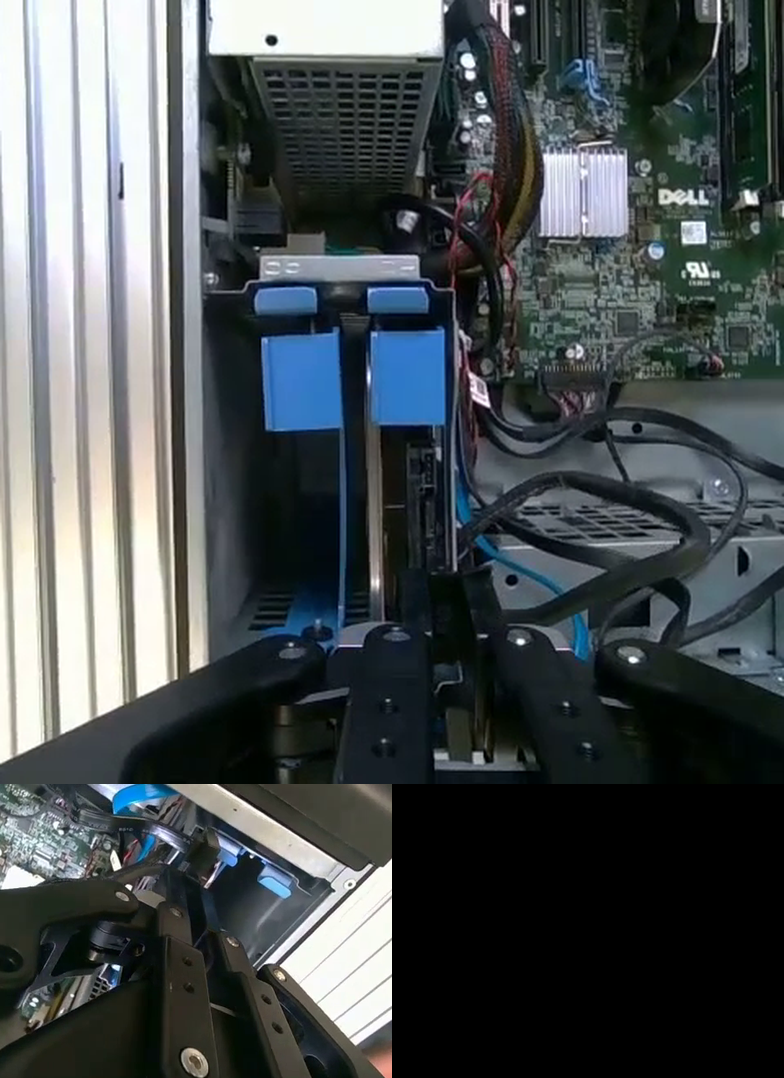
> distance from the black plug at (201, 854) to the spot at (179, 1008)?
0.070 m.
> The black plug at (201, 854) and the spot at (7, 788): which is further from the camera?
The spot at (7, 788).
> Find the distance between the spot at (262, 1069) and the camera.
0.079 m.
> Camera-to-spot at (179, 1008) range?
0.079 m.
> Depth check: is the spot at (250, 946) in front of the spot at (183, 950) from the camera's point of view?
No.
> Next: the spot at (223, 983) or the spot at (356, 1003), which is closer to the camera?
The spot at (223, 983).
